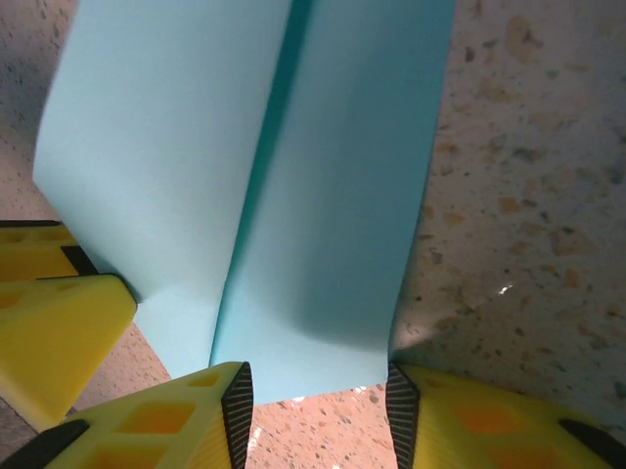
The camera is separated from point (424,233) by 71mm.
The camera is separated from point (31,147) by 179mm.
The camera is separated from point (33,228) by 140mm.
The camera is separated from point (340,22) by 64mm.
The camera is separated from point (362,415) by 109mm.
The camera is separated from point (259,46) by 76mm.
